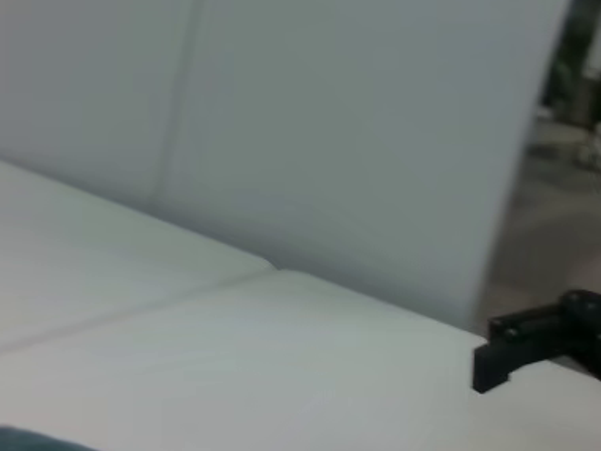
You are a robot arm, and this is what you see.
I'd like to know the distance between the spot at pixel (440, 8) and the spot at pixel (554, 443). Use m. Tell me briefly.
I get 0.445 m.

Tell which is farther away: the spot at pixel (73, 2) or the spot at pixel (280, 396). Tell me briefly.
Probably the spot at pixel (73, 2).

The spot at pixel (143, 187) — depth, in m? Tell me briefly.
Approximately 1.147 m.

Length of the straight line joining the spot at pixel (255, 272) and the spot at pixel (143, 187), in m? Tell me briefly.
About 0.231 m, straight-line.

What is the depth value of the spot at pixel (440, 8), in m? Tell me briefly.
Depth: 0.971 m.

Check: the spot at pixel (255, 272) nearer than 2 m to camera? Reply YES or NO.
YES.

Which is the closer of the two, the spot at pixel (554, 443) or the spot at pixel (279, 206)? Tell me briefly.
The spot at pixel (554, 443) is nearer.

